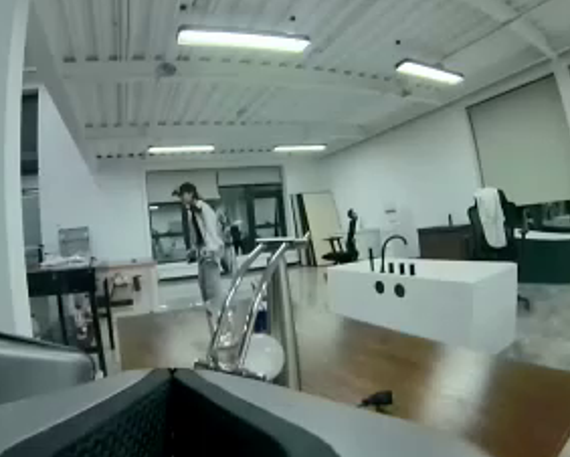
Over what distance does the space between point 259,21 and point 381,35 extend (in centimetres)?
134.2

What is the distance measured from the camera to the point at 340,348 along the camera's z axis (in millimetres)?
642

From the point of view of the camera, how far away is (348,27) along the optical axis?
9.163 feet

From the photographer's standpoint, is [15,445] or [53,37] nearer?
[15,445]

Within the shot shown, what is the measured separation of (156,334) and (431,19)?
3.616 m

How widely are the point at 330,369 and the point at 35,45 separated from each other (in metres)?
2.825

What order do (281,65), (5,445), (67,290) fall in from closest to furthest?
1. (5,445)
2. (67,290)
3. (281,65)

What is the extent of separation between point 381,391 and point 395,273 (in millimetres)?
1966

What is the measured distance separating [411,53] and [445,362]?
12.775 feet

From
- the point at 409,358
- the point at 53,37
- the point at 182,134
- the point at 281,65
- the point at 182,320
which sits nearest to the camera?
the point at 409,358

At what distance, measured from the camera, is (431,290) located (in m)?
2.045

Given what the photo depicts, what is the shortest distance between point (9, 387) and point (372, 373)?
21.16 inches

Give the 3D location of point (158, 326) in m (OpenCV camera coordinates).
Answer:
(-0.345, 0.289, 0.801)

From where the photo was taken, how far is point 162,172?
15.066 ft

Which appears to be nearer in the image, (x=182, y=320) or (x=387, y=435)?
(x=387, y=435)

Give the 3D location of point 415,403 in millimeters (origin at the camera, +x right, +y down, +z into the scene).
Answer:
(194, 239, 413)

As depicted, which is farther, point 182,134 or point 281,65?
point 182,134

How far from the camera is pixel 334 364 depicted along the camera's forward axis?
1.856 feet

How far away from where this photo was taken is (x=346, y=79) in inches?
150.71

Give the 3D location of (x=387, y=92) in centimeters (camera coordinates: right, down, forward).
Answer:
(146.8, -180.7, 411.9)

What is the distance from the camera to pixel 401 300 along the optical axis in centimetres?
226.1

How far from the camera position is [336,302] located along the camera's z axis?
114.11 inches

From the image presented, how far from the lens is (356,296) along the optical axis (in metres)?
2.669
